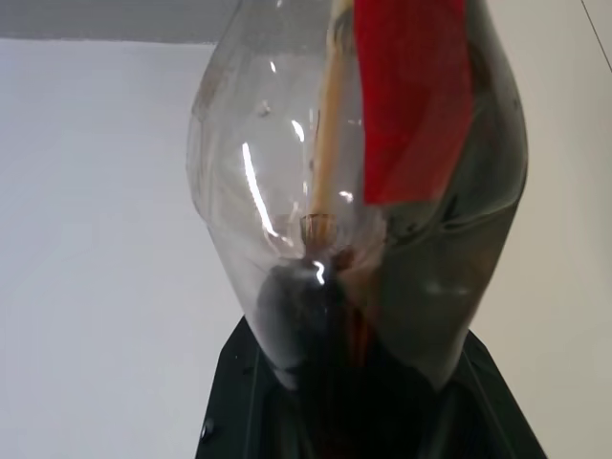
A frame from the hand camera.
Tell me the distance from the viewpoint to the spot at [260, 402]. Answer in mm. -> 61
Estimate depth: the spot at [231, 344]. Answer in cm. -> 7.2
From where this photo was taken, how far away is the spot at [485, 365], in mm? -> 69
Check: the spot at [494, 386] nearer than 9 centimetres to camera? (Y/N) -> Y.
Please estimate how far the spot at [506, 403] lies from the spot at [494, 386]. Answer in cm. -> 0.3
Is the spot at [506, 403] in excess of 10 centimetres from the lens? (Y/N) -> N.
